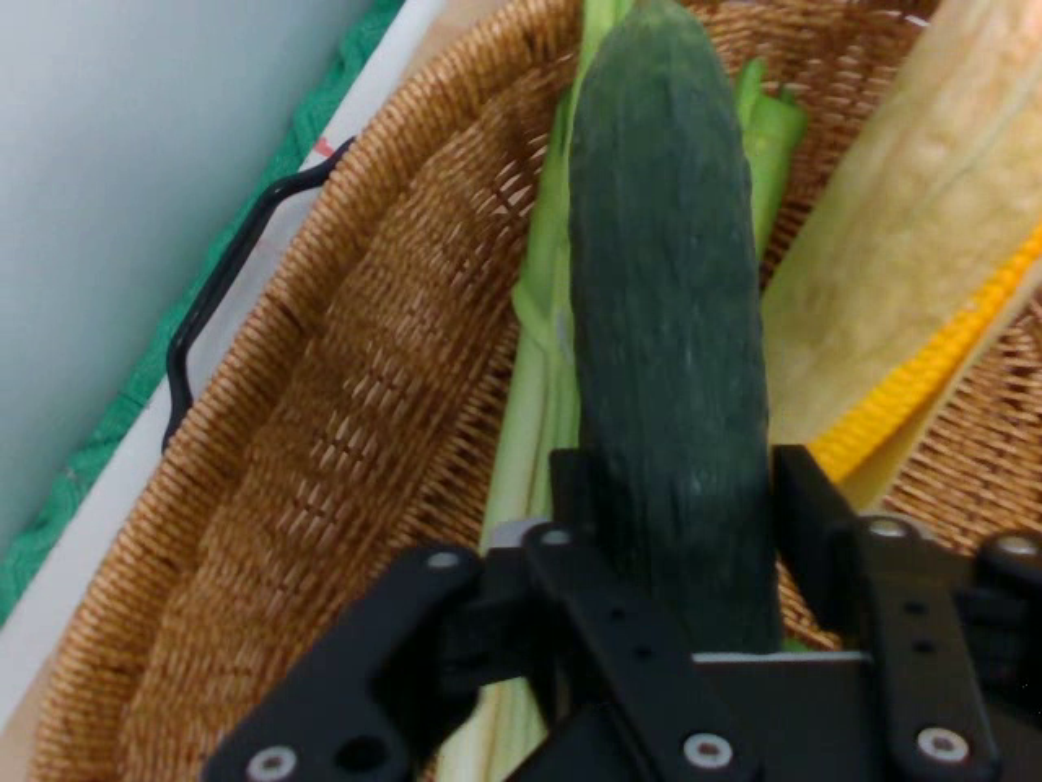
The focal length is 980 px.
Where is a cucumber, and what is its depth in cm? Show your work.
Location: (663, 251)
Endpoints: (575, 334), (759, 322)
Apparent span = sqrt((759 - 575)**2 + (334 - 322)**2) = 184 px
Real span ~ 3.3 cm
Distance from the camera = focal length * real span / apparent span = 980 * 3.3 / 184 = 17.6 cm
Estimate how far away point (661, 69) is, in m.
0.173
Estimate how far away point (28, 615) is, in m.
0.342
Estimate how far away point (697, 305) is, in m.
0.167
